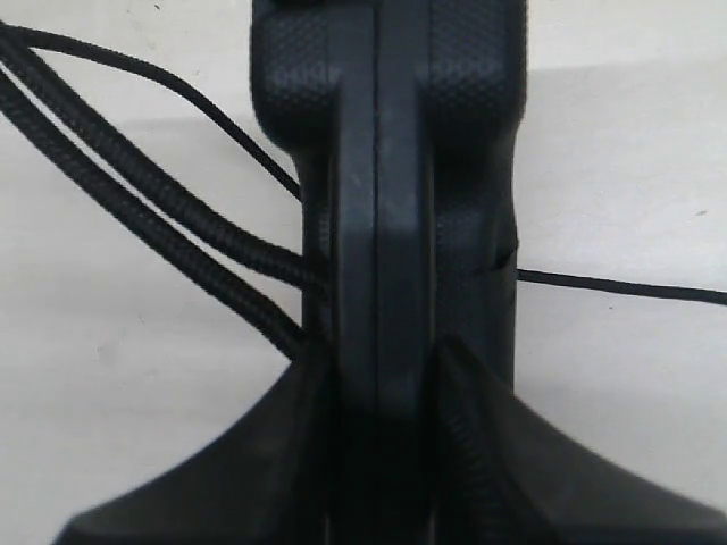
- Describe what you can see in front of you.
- A black object with textured, rounded parts at its top lies on a pale surface, with black braided cords extending from it and dark, blurry gripper fingers at the bottom of the view.
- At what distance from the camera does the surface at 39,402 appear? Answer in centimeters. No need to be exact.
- The camera is 39 cm from the surface at 39,402.
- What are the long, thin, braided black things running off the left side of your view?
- Black cords
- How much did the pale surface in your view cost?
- I can't tell what the pale surface cost from a photo.
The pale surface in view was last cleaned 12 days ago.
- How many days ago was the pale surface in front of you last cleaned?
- It was last cleaned 12 days ago.
